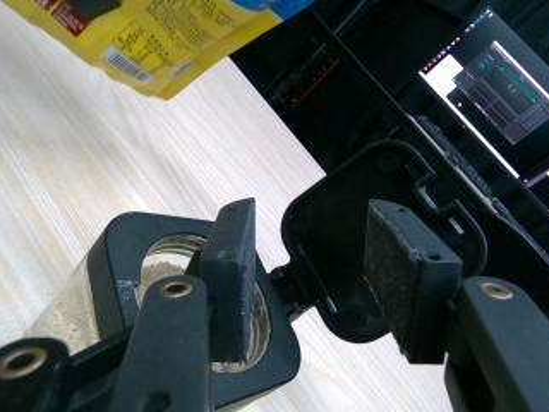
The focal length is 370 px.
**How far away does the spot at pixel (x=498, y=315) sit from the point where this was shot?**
about 6.1 centimetres

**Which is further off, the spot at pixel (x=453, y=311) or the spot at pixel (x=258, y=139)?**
the spot at pixel (x=258, y=139)

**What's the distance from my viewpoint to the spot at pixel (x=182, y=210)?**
about 29.6 centimetres

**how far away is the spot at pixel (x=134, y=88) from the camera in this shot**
about 26.7 centimetres

